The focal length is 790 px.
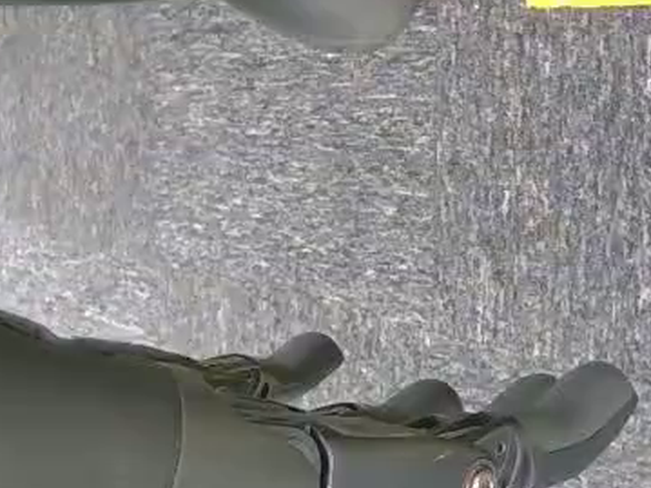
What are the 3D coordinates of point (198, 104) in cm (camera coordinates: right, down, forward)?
(-16.1, -18.2, 103.8)

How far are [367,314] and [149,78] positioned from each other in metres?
0.481

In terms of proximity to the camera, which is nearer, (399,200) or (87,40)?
(399,200)

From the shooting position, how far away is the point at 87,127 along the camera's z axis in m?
1.240

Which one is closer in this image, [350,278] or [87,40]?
[350,278]

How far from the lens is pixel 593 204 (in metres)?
0.662

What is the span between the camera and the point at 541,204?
2.295 ft

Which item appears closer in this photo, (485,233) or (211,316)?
(485,233)

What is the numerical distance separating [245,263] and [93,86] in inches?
16.28

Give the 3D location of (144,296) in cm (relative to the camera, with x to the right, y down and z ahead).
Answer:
(-25.9, 7.5, 118.4)

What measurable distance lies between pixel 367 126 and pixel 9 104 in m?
0.819

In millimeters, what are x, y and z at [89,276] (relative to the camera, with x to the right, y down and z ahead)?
(-365, 50, 1288)

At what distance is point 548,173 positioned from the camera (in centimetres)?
68.9

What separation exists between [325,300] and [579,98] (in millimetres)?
389

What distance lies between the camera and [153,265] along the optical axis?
3.804ft

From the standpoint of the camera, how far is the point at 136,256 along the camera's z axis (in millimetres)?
1187

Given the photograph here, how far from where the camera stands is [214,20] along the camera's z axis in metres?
0.997

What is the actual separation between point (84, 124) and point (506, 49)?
0.758 m

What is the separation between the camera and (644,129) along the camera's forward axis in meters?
0.621

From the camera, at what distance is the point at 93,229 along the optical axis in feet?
4.151

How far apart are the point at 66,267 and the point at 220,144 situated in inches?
18.14
